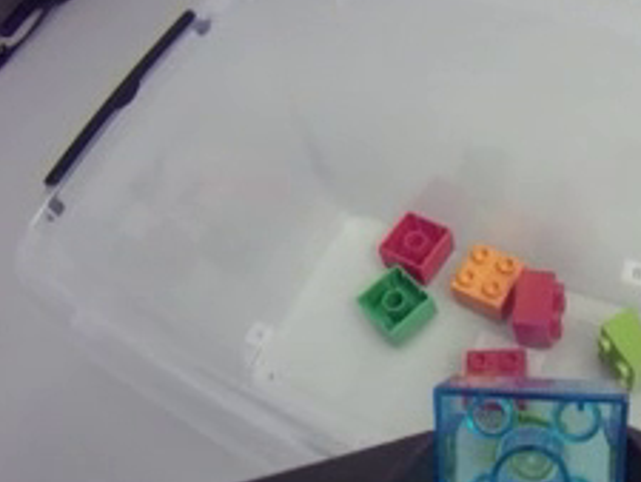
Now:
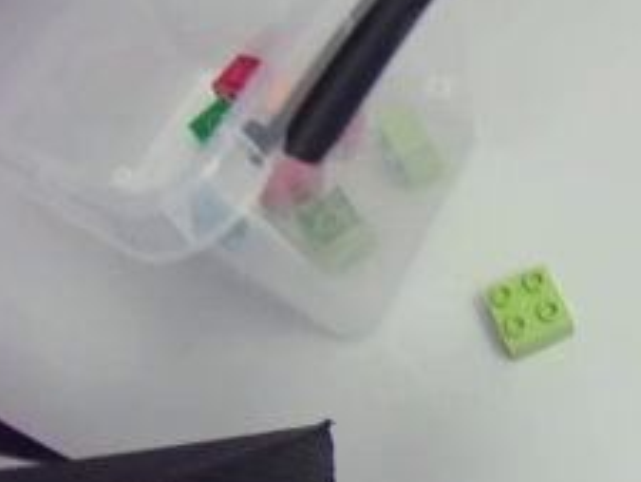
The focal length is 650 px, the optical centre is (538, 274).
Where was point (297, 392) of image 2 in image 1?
out of view
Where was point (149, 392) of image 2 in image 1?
out of view
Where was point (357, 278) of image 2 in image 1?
out of view
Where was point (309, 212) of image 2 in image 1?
out of view
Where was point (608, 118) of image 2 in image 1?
out of view
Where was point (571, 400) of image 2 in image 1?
out of view
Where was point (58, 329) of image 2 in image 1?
out of view
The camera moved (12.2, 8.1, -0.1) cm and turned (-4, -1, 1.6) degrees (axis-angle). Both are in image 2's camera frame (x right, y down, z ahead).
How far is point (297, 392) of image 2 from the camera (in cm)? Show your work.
In image 1: out of view, so can't triangulate
Depth by eye ≈ 30.6 cm
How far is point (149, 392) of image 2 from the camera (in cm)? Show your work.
In image 1: out of view, so can't triangulate
Depth by eye ≈ 31.3 cm
